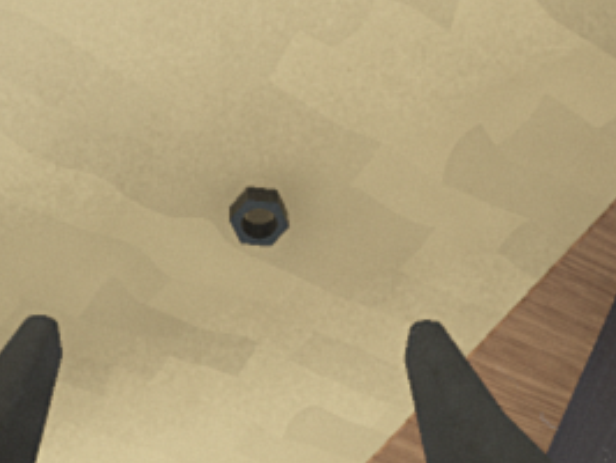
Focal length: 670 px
Pick the farther one: the nut located at x=258, y=230 or pixel x=17, y=91.
Answer: nut located at x=258, y=230
What's the camera's distance to pixel x=235, y=144, in cm? Digits only.
Answer: 15.8
How far into the scene is pixel x=100, y=452, counting from the camera, in cm? Digits only.
Answer: 21.6
Camera distance of pixel x=202, y=223, in cm? Digits only.
Answer: 17.0
